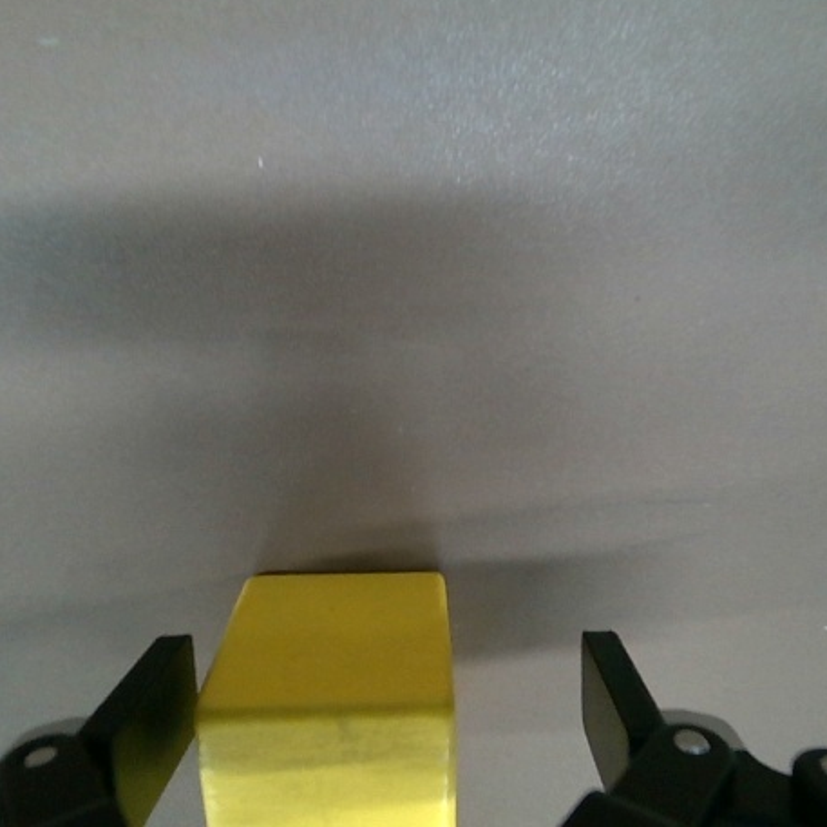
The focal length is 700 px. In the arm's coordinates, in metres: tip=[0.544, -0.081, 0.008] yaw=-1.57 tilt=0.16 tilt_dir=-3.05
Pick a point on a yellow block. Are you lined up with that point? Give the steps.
Yellow block: at (332, 683)
Going straight down, the gripper lands at: (389, 650)
Gap right in the picture ≈ -0.009 m
Gap up in the picture ≈ 0.013 m (as if seen from straight overhead; perspective puts the point's pixel below the landing spot)
Picture right, in the arm's axes = (cos(yaw), sin(yaw)) = (cos(-1.57), sin(-1.57)) = (0.001, -1.000)
Picture up, in the arm's axes = (-sin(yaw), cos(yaw)) = (1.000, 0.001)
Move = gap right × picture right + gap up × picture up = -0.009 × (0.001, -1.000) + 0.013 × (1.000, 0.001) = (0.013, 0.009) m
Target = tip + move = (0.544, -0.081) + (0.013, 0.009) = (0.557, -0.072) m
Length of the move = √(0.013² + 0.009²) = 0.016 m
Lined up (within 0.02 m)? 0.016 < 0.02, so yes
